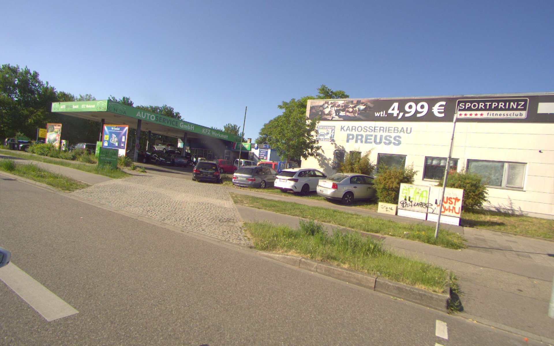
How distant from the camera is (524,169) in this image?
47.3 ft

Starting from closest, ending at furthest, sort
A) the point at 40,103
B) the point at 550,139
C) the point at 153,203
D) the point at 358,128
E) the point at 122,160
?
the point at 153,203 < the point at 550,139 < the point at 358,128 < the point at 122,160 < the point at 40,103

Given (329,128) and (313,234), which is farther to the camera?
(329,128)

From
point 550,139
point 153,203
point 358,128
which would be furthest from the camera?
point 358,128

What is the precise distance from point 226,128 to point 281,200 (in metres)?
68.5

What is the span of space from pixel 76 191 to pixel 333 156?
48.1 feet

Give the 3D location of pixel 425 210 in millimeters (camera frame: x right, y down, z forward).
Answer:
(6134, 1175, 11842)

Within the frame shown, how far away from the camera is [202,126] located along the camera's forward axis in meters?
37.8

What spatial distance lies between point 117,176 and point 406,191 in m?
16.0

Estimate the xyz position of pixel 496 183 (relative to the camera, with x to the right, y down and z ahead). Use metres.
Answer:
(11.49, 0.13, 14.98)

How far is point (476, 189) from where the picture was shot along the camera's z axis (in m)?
13.2

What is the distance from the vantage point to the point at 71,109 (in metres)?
31.1

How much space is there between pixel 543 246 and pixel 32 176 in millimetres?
20564

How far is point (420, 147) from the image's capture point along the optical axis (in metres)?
16.9

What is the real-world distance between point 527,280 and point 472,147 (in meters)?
12.1

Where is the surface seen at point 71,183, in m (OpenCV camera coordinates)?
(-9.20, 0.12, 12.70)

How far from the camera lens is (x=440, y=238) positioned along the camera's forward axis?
7.95m

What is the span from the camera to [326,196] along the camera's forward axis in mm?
14121

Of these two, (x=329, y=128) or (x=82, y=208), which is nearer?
(x=82, y=208)

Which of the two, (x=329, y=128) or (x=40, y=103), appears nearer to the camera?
(x=329, y=128)

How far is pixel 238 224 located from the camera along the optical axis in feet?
26.1

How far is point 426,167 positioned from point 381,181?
4.66 meters

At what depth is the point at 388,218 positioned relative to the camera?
11.4 meters
